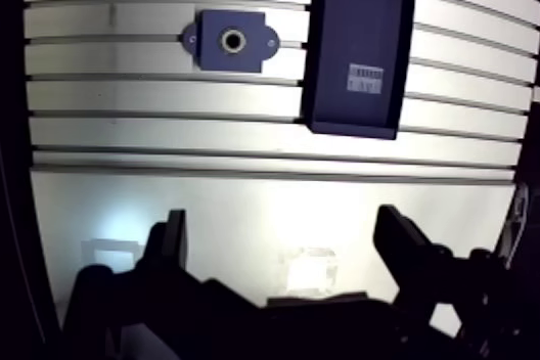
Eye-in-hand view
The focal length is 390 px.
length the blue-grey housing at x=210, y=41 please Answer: 12.5 cm.
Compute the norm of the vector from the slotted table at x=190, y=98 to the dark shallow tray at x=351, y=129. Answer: 21.1 cm.
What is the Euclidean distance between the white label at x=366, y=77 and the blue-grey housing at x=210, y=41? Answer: 21.2 cm.
